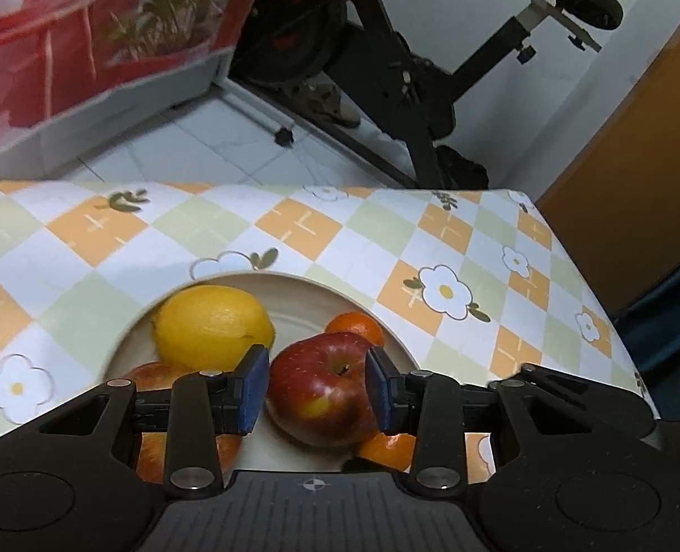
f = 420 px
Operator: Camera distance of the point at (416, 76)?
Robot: Looks like 826 mm.
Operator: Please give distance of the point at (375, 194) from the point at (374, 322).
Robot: 190 mm
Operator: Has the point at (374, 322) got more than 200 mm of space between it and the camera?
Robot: Yes.
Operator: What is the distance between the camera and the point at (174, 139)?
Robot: 1019 mm or so.
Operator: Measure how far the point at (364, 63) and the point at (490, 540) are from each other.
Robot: Best guess: 1164 mm.
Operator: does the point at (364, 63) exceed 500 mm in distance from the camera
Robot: Yes.
